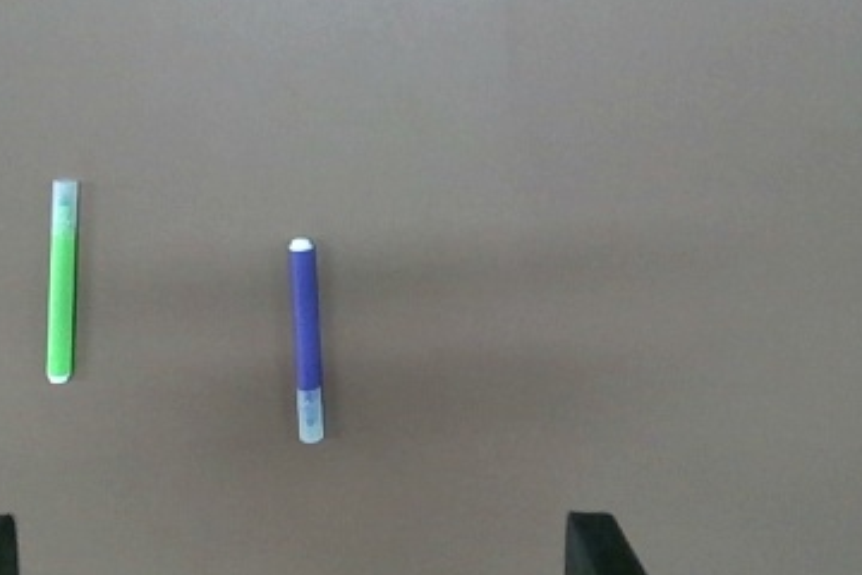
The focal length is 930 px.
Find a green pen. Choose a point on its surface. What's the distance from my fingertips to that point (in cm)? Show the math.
Where the fingertips would meet: pixel (294, 536), depth ~ 16.4 cm
Green pen: pixel (63, 283), depth ~ 59.1 cm
Forward = object depth - fingertip depth = 59.1 - 16.4 = 42.7 cm
Right of the fingertips ~ -17.4 cm
Down from the fingertips ~ 0.1 cm
Straight-line distance = sqrt(forward**2 + right**2 + down**2) = sqrt(42.7**2 + (-17.4)**2 + 0.1**2) = 46.1 cm
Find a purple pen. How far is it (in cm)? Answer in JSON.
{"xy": [305, 343], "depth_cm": 59.0}
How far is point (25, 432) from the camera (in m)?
0.613
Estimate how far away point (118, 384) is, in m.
0.605
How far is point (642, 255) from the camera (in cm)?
57.9
